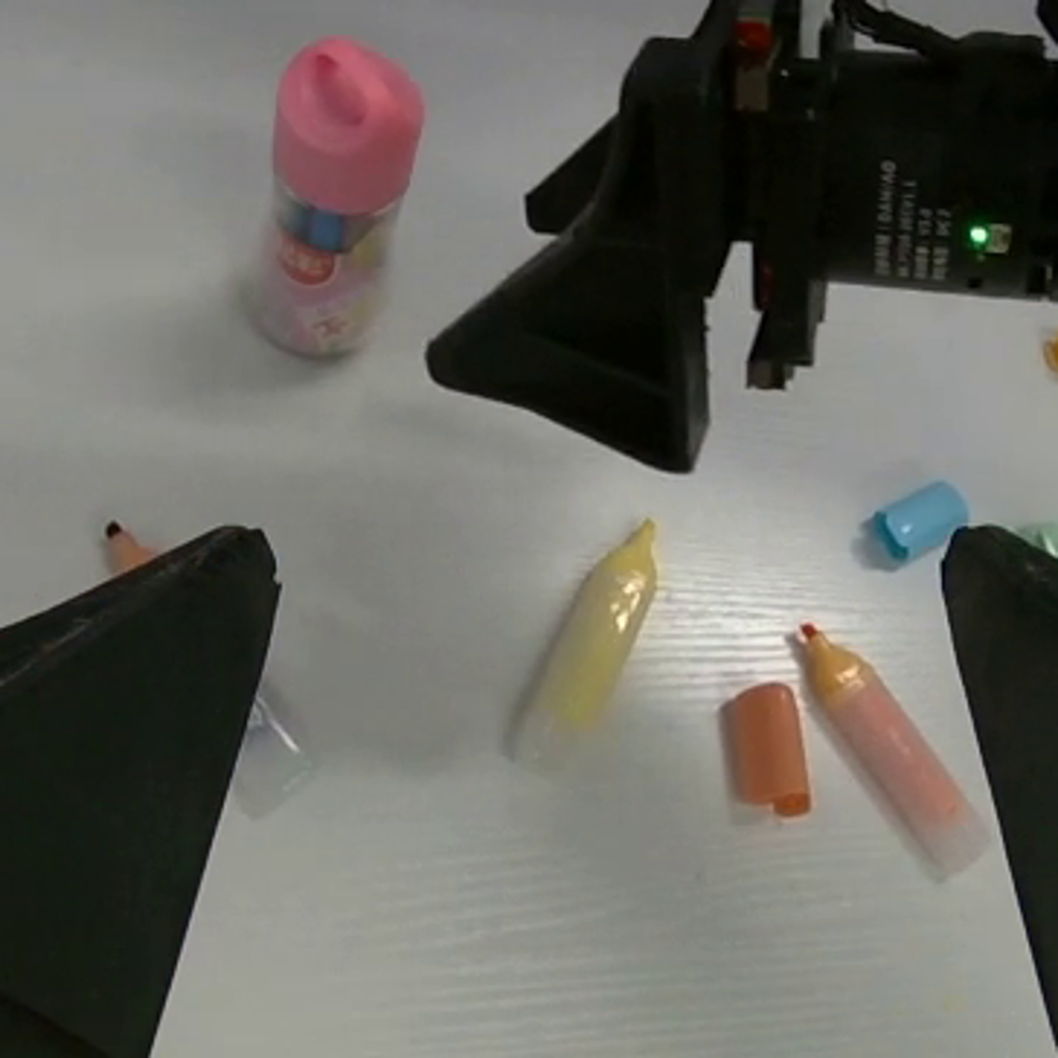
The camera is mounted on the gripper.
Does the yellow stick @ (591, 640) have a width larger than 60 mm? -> No
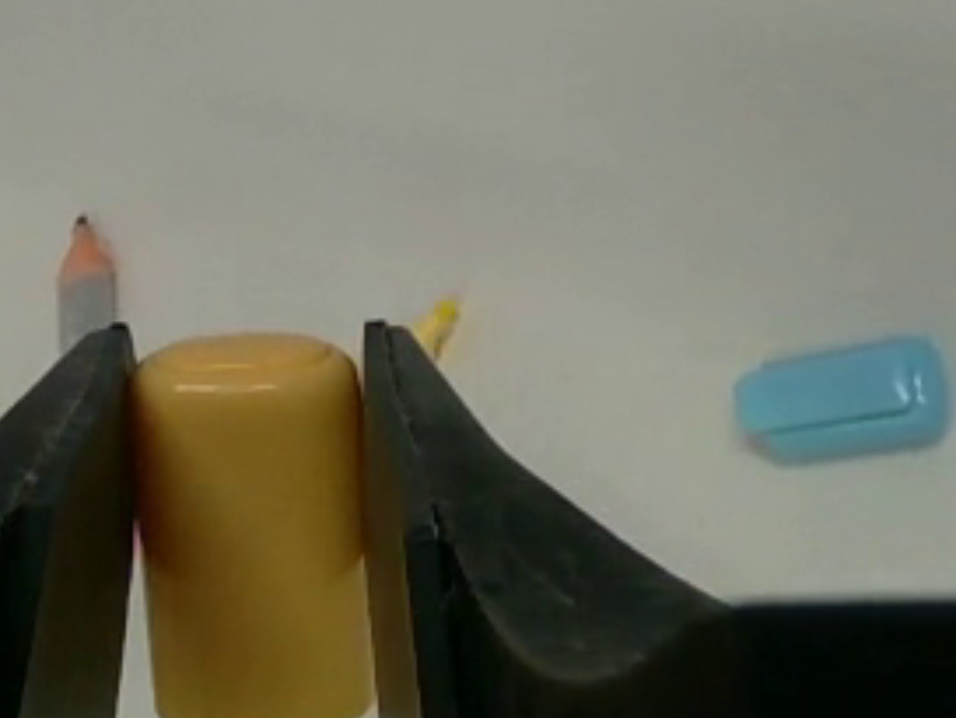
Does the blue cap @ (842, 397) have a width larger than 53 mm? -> No
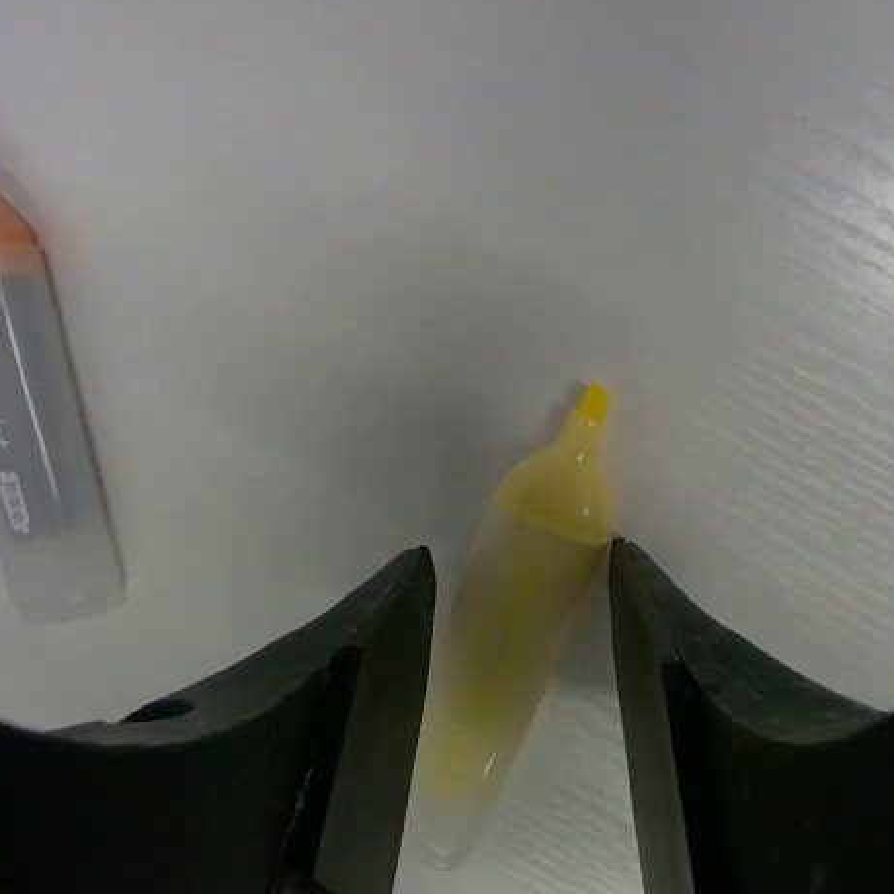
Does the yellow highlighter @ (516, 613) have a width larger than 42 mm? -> No
